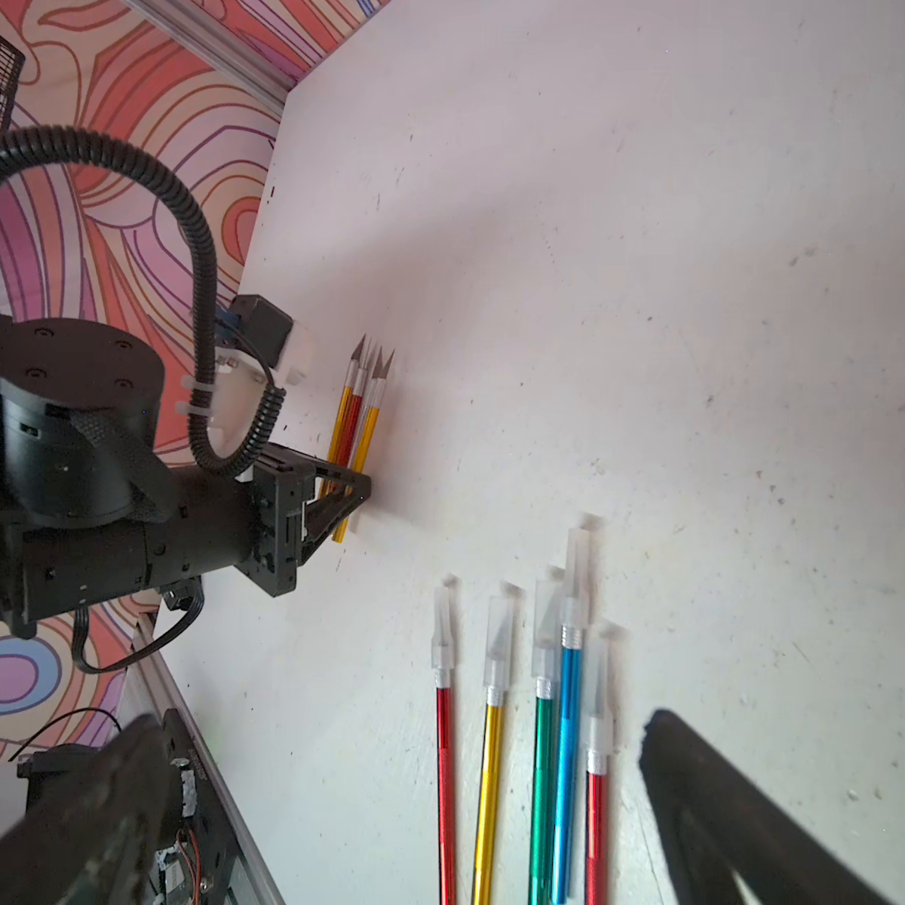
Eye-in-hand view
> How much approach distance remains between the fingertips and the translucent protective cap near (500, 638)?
The translucent protective cap near (500, 638): 12.3 cm.
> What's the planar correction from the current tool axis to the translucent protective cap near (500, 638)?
Move the gripper 4.4 cm to the right and 10.0 cm down.
